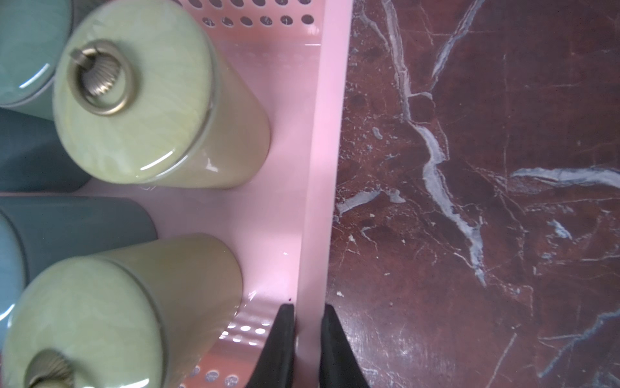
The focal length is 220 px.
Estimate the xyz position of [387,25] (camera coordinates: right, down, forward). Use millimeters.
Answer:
(63, -118, 166)

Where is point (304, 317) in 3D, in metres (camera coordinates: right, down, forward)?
(0.000, 0.046, 0.085)

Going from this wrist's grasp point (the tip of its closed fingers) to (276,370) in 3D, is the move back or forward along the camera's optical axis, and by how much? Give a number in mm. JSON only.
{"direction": "back", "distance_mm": 35}

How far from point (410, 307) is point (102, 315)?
0.581ft

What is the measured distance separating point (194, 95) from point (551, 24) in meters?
0.24

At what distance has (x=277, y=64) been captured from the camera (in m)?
0.17

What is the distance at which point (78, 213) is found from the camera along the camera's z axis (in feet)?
0.48

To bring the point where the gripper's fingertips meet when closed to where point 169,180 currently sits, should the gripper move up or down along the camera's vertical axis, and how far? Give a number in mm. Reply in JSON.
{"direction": "up", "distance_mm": 56}

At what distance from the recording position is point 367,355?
16.1cm

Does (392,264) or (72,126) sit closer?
(72,126)

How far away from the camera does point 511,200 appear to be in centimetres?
15.1

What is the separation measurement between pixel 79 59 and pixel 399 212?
0.613ft

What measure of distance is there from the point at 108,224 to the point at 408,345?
233 millimetres

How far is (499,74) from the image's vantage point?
154mm

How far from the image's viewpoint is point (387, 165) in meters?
0.16

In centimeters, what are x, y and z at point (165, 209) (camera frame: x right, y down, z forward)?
(-11.6, 1.4, 18.2)

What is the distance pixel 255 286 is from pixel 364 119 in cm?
14.8

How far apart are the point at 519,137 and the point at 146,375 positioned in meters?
0.25

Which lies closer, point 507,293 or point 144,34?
point 144,34

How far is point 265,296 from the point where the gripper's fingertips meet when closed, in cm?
8.6

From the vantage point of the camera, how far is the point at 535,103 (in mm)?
151

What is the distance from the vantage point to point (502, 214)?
5.96 inches

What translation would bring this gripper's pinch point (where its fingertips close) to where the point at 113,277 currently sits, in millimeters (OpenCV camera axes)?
(-86, -15, 3)

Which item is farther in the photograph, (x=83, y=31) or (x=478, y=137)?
(x=478, y=137)

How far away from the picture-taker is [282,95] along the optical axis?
0.17 m
